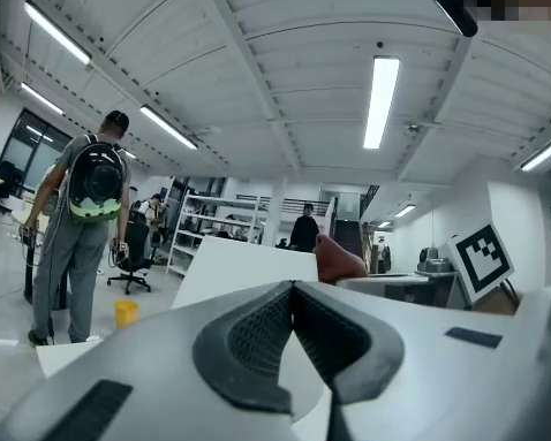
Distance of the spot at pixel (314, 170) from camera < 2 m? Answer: No.
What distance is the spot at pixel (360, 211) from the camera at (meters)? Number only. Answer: 5.079
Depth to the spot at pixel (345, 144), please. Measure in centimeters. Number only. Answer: 249.5
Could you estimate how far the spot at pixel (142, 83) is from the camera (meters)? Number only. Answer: 1.785
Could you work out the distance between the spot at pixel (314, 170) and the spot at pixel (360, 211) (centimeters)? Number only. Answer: 259.5
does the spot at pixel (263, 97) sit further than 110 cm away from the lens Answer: Yes.
